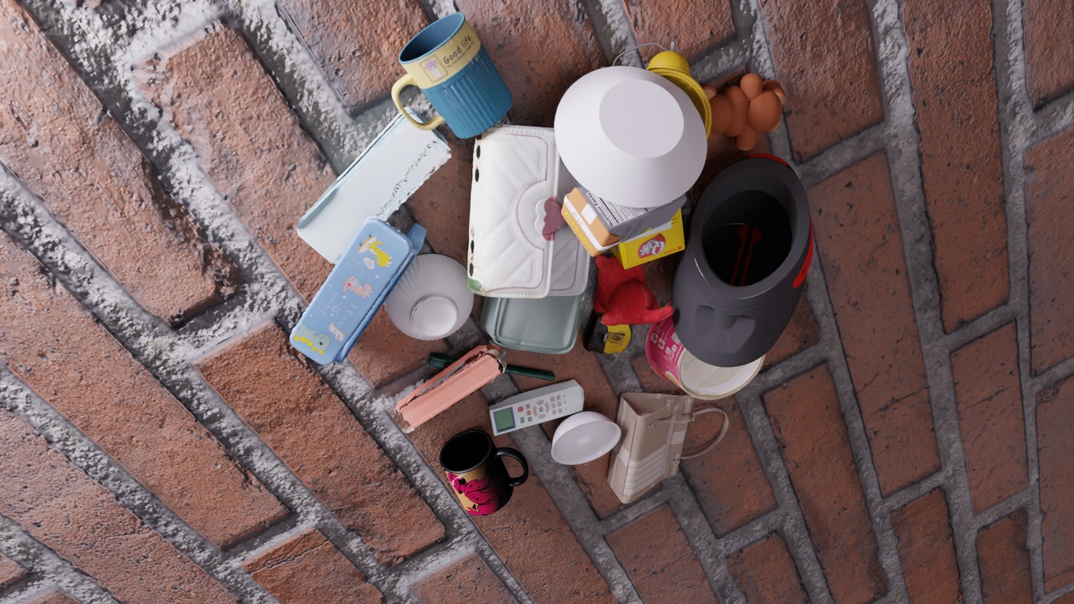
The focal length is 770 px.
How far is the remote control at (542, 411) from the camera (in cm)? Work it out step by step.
Opposite edges: (490, 419), (583, 393)
True size across the view ≈ 14.3 cm
Size in pixels = √((583 − 490)² + (419 − 393)²) = 97 px
Distance = focal length × true size ÷ size in pixels = 770 × 14.3 ÷ 97 = 113.5 cm
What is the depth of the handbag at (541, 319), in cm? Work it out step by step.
Opposite edges: (481, 311), (589, 305)
True size across the view ≈ 14.4 cm
Size in pixels = √((589 − 481)² + (311 − 305)²) = 108 px
Distance = focal length × true size ÷ size in pixels = 770 × 14.4 ÷ 108 = 102.7 cm
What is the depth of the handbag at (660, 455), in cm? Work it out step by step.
Opposite edges: (616, 422), (728, 422)
True size across the view ≈ 18.0 cm
Size in pixels = 728 − 616 = 112 px
Distance = focal length × true size ÷ size in pixels = 770 × 18.0 ÷ 112 = 123.8 cm
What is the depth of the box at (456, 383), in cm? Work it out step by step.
Opposite edges: (393, 420), (502, 351)
True size across the view ≈ 17.6 cm
Size in pixels = √((502 − 393)² + (420 − 351)²) = 129 px
Distance = focal length × true size ÷ size in pixels = 770 × 17.6 ÷ 129 = 105.1 cm
